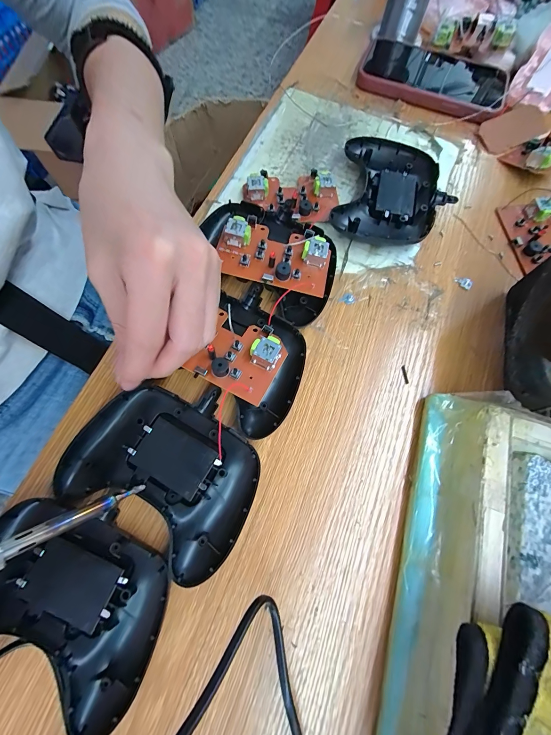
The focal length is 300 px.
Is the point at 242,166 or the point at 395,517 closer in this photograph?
the point at 395,517

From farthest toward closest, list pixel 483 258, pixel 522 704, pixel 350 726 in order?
pixel 483 258 > pixel 350 726 > pixel 522 704

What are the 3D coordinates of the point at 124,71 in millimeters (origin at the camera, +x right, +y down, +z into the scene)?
(-104, -203, 204)

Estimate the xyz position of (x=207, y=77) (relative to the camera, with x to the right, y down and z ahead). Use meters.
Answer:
(-0.335, -1.428, 1.460)

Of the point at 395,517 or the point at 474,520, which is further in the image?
the point at 395,517

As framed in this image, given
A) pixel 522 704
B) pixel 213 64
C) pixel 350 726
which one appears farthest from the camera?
pixel 213 64

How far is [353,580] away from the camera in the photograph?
194 mm

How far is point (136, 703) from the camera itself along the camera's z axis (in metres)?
0.17

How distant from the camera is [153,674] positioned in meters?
0.17

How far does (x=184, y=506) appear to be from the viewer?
196 mm

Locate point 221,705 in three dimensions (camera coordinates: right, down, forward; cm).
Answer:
(-3.1, 19.6, 17.2)

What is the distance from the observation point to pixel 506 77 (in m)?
0.35

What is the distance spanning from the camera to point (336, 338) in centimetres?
24.8

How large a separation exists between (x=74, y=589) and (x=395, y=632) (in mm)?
195

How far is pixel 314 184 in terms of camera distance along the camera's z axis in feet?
0.93

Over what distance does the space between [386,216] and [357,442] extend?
8.16 inches

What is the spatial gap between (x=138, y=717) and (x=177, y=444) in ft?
0.49

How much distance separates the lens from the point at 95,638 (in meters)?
0.17

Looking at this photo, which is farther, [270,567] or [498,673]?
[270,567]

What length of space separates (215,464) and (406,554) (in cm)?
13.7

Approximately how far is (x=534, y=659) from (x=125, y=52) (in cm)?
41.6

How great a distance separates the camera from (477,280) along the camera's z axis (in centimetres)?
27.4

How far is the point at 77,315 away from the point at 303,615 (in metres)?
0.30
